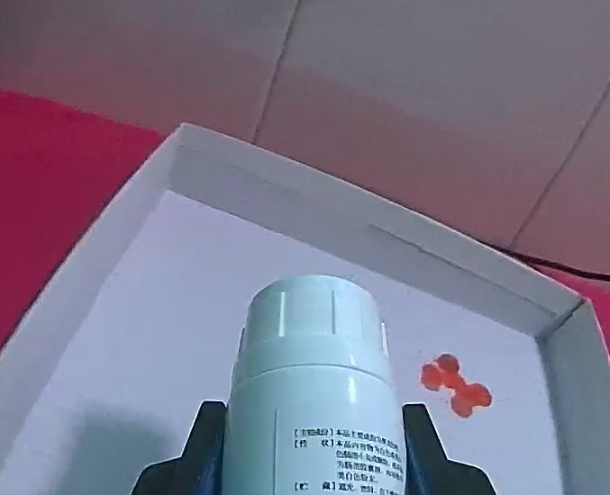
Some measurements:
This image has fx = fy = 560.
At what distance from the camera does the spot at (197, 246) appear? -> Maybe 27.0 cm.
